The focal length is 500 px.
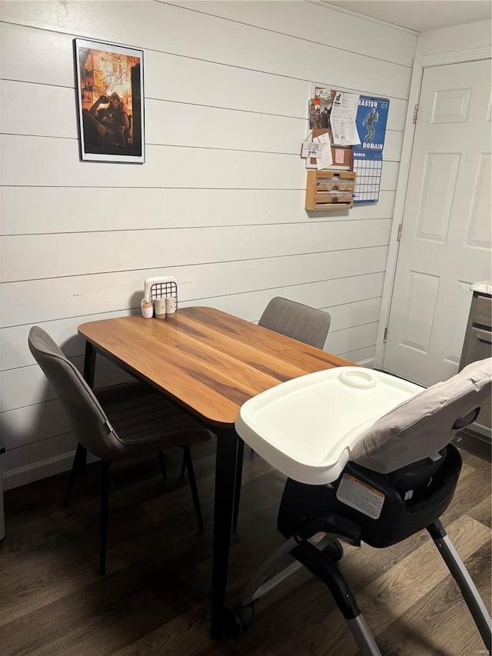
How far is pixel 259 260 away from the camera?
280 centimetres

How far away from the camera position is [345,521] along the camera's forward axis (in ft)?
4.24

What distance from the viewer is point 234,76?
2.40 meters

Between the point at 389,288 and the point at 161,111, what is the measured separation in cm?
207

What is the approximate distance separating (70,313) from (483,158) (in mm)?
2467

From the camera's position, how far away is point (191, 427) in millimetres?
1842

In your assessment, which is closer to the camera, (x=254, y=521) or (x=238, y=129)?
(x=254, y=521)

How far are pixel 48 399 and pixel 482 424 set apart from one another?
2304mm

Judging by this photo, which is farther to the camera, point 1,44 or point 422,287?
point 422,287

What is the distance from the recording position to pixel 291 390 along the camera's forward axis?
1.46m

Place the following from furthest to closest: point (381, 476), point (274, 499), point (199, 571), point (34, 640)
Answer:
point (274, 499) → point (199, 571) → point (34, 640) → point (381, 476)

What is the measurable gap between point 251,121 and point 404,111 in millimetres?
1272

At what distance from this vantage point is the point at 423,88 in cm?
317

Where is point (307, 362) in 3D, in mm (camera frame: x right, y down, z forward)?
(225, 126, 1832)

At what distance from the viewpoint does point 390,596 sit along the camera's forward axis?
178 cm

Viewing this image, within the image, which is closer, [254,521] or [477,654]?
[477,654]

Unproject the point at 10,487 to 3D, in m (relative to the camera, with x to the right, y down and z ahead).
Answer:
(-1.04, 0.70, 2.22)

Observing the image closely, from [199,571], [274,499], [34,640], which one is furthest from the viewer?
[274,499]

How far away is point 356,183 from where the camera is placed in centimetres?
310

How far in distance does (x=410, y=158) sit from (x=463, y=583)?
8.66 ft

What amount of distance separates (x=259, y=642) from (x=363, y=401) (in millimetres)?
834

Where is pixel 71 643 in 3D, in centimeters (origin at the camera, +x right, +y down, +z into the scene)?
(-53, 96, 154)

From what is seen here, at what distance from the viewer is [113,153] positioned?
6.93 ft
